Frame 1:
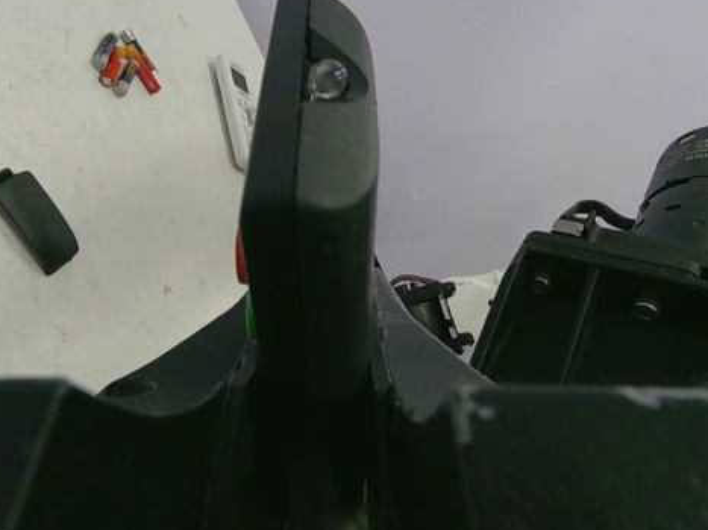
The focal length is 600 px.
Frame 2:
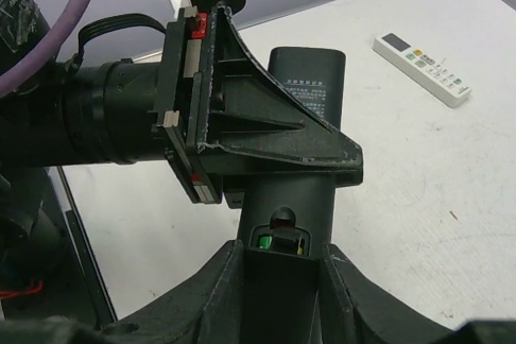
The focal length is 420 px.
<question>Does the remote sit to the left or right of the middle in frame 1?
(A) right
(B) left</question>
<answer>B</answer>
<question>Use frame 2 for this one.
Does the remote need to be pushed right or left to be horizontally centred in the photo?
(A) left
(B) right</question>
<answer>A</answer>
